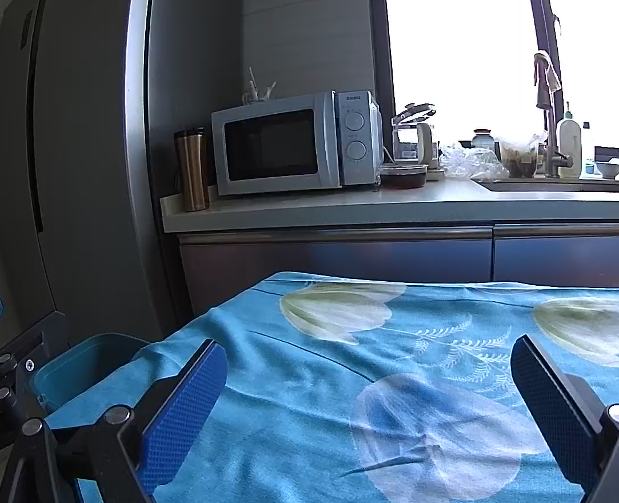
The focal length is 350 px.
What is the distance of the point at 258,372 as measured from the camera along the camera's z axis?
311 mm

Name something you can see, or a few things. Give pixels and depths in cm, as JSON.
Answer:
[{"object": "cloth", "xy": [451, 392], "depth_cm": 24.6}]

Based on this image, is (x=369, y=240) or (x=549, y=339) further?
(x=369, y=240)

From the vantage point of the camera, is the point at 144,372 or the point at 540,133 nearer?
the point at 144,372

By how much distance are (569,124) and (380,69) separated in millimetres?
704

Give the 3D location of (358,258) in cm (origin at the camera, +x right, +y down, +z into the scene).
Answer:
(9.7, 1.4, 70.0)

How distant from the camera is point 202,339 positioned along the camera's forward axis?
14.71 inches

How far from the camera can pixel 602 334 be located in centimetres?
25.6

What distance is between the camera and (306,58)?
1138 millimetres

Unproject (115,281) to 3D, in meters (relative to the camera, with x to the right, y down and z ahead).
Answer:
(-0.506, 0.077, 0.808)

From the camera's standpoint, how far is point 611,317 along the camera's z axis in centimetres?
26.6

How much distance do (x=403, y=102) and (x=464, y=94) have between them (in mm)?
233

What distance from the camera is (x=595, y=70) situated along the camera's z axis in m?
0.918

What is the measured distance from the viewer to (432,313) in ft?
1.231

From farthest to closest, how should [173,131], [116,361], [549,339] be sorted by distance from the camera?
[173,131] > [116,361] > [549,339]

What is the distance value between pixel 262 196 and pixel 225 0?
2.538 feet

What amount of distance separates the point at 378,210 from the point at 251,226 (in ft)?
0.896

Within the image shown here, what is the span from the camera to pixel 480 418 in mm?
211
